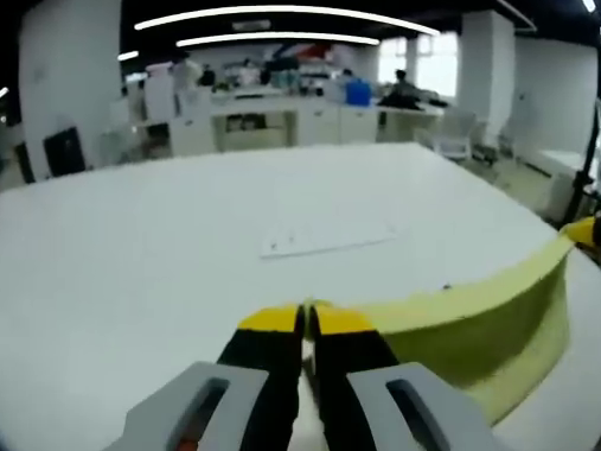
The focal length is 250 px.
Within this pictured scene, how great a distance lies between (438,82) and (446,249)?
5589mm

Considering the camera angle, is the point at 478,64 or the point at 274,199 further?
the point at 478,64

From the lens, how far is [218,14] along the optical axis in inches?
144.49

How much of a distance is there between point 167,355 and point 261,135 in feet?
13.68

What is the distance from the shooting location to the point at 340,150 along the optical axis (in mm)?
906

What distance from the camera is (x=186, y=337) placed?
273mm

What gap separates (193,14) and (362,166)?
4.75 meters

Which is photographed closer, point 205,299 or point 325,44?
point 205,299

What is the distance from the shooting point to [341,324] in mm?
98

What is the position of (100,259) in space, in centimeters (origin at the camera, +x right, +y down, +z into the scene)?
(-39.3, 7.9, 37.8)

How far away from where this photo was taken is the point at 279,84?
508.4 centimetres

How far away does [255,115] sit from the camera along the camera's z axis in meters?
4.27

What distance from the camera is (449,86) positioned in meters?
3.91

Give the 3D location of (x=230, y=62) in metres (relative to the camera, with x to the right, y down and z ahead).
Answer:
(-1.797, -4.043, 5.203)

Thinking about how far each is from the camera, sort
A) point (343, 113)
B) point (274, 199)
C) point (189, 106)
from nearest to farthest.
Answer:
point (274, 199), point (189, 106), point (343, 113)

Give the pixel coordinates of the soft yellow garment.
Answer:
[485, 329]

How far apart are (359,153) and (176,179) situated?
0.63m

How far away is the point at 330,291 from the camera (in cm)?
34.6
